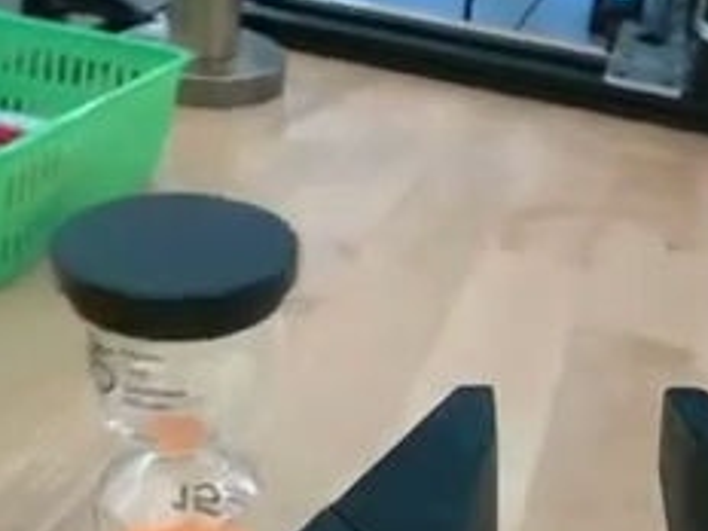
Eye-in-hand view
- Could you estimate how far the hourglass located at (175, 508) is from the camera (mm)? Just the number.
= 202
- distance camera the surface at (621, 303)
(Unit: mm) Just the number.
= 393
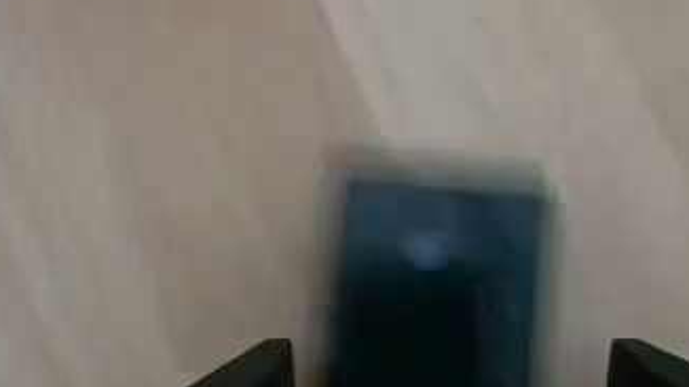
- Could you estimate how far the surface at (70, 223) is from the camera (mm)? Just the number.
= 125
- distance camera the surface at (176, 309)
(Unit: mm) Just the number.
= 121
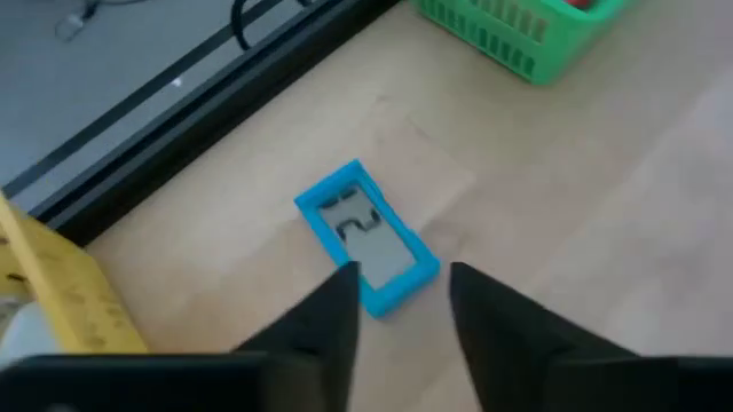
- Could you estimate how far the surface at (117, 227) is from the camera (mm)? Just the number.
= 181
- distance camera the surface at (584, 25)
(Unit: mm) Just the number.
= 141
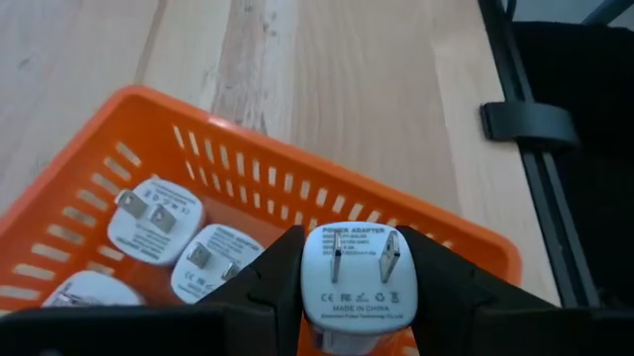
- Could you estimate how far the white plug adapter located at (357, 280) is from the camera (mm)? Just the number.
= 80
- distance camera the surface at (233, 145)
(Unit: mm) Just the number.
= 126
